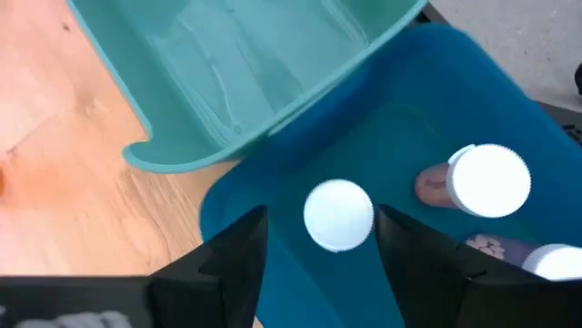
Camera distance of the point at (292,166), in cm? 16.1 cm.
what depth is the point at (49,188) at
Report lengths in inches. 7.9 in.
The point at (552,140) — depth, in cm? 10.3 cm.
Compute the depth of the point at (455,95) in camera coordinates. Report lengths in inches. 5.3 in.
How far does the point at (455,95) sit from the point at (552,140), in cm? 4.2 cm.
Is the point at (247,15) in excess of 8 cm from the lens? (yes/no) Yes.
